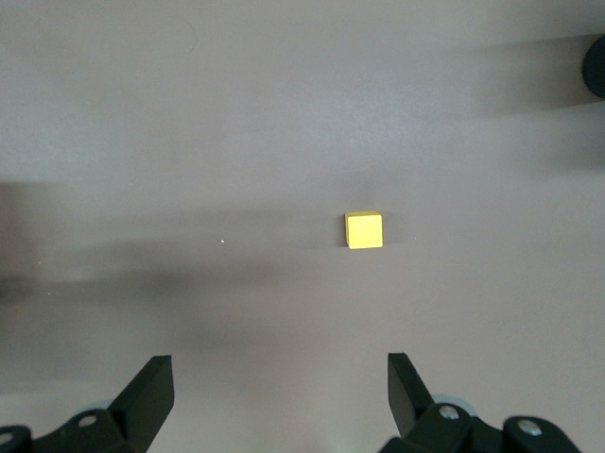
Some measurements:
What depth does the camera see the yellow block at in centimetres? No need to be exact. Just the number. 54
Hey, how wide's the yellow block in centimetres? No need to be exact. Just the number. 5
